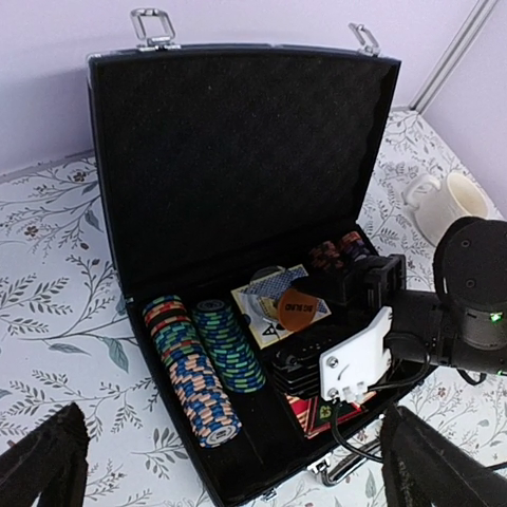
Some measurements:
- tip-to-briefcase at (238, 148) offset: 3 mm to the right, 37 mm up, 234 mm forward
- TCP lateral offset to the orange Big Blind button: 61 mm to the right
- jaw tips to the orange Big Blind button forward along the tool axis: 228 mm
